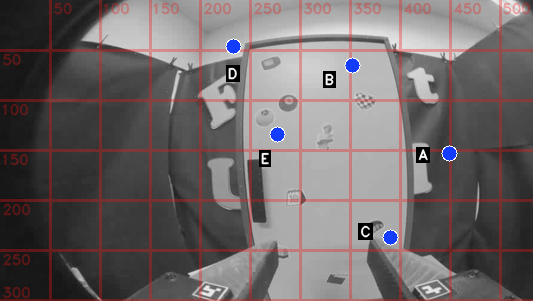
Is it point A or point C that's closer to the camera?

Point C is nearer the lens.

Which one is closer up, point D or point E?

point E

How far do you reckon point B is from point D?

It comes to 165.7 centimetres.

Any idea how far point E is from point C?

Roughly 31.4 centimetres in a straight line.

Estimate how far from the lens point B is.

Approximately 32.1 centimetres.

